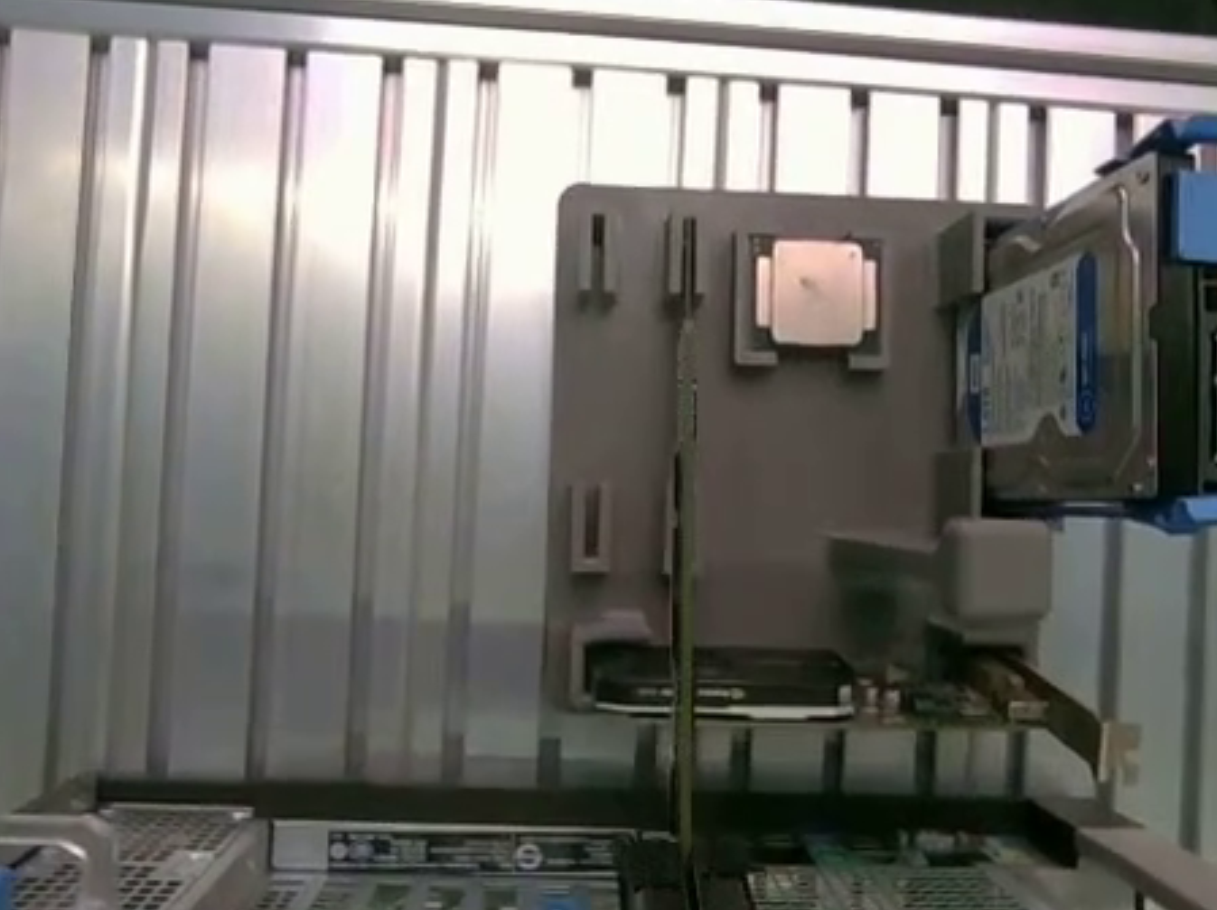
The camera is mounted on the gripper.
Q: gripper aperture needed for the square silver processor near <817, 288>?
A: 4.9 cm
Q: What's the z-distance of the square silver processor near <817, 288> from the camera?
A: 43.1 cm
